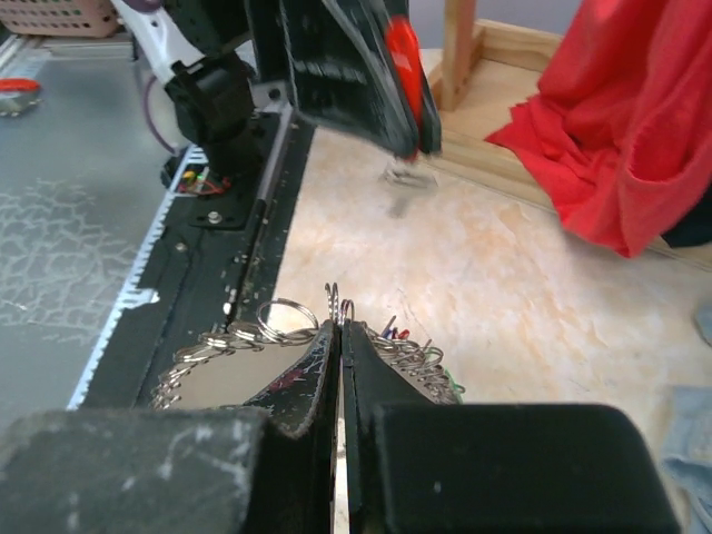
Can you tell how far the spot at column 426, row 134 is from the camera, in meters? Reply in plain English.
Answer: Roughly 0.155m from the viewpoint.
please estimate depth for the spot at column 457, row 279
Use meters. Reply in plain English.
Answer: 0.433m or so.
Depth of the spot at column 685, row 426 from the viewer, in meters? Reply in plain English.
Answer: Close to 0.296m.
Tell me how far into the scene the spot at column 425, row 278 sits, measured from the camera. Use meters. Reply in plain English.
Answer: I'd estimate 0.438m.
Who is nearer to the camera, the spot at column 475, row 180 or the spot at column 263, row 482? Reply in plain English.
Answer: The spot at column 263, row 482, by the look of it.
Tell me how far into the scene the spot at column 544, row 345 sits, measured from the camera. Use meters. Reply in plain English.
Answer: Somewhere near 0.387m.
